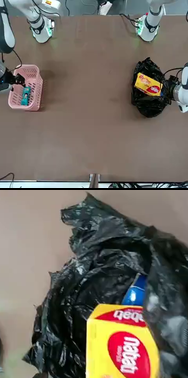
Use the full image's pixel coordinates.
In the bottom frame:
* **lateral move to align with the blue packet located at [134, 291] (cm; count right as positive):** 2.4
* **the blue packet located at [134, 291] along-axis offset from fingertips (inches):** 4.2
